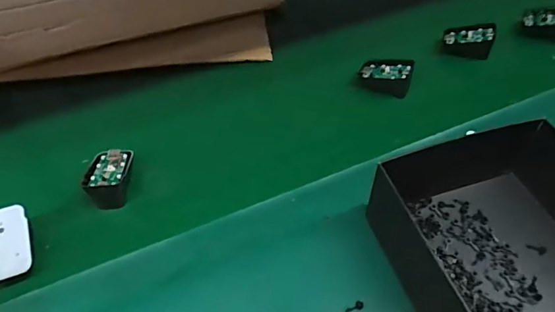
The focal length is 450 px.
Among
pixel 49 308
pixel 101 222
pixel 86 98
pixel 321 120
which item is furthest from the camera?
pixel 86 98

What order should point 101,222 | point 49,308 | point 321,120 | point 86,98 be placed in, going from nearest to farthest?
point 49,308
point 101,222
point 321,120
point 86,98

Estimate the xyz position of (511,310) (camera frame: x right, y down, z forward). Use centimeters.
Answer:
(20.8, 13.8, 39.9)

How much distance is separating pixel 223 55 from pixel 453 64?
0.342 metres

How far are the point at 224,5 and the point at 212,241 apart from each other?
1.426 feet

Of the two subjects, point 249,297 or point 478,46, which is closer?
point 249,297

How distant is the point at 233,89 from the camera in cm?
63.4

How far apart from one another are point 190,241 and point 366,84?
0.316 meters

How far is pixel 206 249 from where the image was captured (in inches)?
17.57

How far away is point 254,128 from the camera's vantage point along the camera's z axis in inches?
23.51

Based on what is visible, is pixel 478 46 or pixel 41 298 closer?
pixel 41 298

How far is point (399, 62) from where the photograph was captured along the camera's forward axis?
0.605 metres

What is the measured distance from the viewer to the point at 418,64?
0.641 metres

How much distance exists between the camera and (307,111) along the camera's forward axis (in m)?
0.593

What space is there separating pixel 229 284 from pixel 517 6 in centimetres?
69.3

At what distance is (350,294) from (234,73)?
368 millimetres

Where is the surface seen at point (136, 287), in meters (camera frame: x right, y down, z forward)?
(-0.133, 0.124, 0.422)

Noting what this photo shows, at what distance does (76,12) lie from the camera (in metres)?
0.711

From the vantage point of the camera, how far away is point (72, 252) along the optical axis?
455 mm

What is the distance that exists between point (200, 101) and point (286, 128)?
0.132 meters

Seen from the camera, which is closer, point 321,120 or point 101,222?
point 101,222

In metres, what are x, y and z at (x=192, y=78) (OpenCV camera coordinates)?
(-0.123, -0.112, 0.650)

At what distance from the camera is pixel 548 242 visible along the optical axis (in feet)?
1.448
